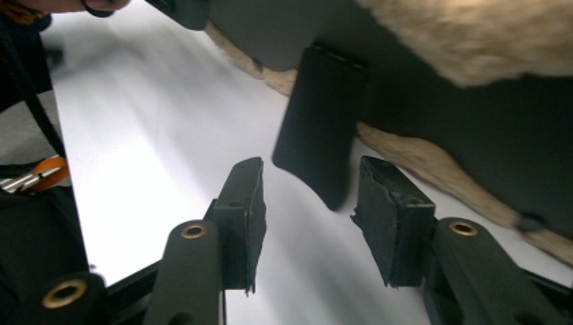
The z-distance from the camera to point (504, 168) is 0.118 m.
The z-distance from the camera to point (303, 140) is 0.159 m.
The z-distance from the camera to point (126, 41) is 0.285 m.
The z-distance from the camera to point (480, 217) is 0.144 m.
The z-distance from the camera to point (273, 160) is 0.176 m.
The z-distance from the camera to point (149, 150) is 0.195 m.
